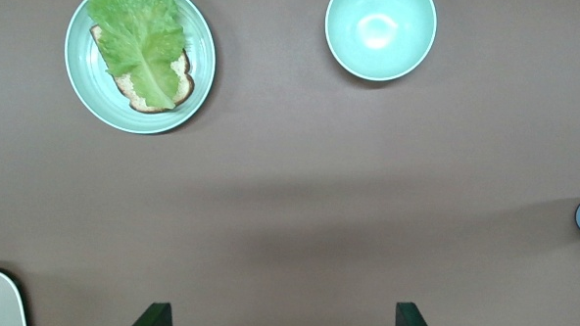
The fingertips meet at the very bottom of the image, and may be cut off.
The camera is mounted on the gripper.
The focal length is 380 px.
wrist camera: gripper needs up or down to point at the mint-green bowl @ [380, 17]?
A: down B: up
B
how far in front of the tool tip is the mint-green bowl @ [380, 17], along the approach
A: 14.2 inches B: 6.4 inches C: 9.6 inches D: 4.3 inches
A
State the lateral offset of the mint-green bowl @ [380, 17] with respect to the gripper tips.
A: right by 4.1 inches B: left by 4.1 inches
A
